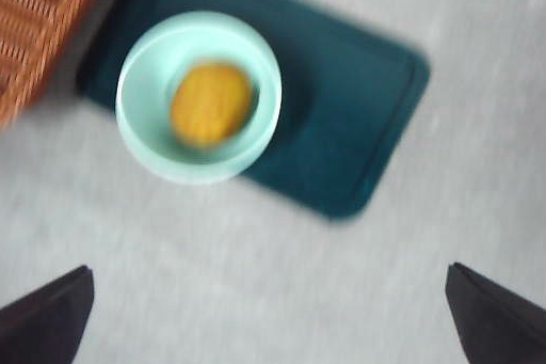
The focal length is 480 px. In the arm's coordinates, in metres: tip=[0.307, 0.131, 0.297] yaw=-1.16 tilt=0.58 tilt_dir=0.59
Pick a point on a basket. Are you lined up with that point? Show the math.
Basket: pixel (1, 13)
Spot straight below the gripper: (304, 266)
Offset right in the picture ≈ -0.258 m
Offset up in the picture ≈ 0.208 m
Picture right, in the arm's axes = (cos(yaw), sin(yaw)) = (cos(-1.16), sin(-1.16)) = (0.399, -0.917)
Picture up, in the arm's axes = (-sin(yaw), cos(yaw)) = (0.917, 0.399)
Move = offset right · picture right + offset up · picture up = -0.258 · (0.399, -0.917) + 0.208 · (0.917, 0.399) = (0.088, 0.320) m
Goal = tip + move = (0.307, 0.131) + (0.088, 0.320) = (0.395, 0.451) m
Distance to move = √(0.088² + 0.320²) = 0.332 m
Lined up (within 0.02 m)? 0.332 ≥ 0.02, so no
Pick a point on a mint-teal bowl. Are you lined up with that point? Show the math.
Mint-teal bowl: pixel (187, 40)
Spot straight below the gripper: (304, 266)
Offset right in the picture ≈ -0.087 m
Offset up in the picture ≈ 0.166 m
Picture right, in the arm's axes = (cos(yaw), sin(yaw)) = (cos(-1.16), sin(-1.16)) = (0.399, -0.917)
Picture up, in the arm's axes = (-sin(yaw), cos(yaw)) = (0.917, 0.399)
Move = offset right · picture right + offset up · picture up = -0.087 · (0.399, -0.917) + 0.166 · (0.917, 0.399) = (0.118, 0.146) m
Goal = tip + move = (0.307, 0.131) + (0.118, 0.146) = (0.425, 0.277) m
Distance to move = √(0.118² + 0.146²) = 0.188 m
Lined up (within 0.02 m)? 0.188 ≥ 0.02, so no
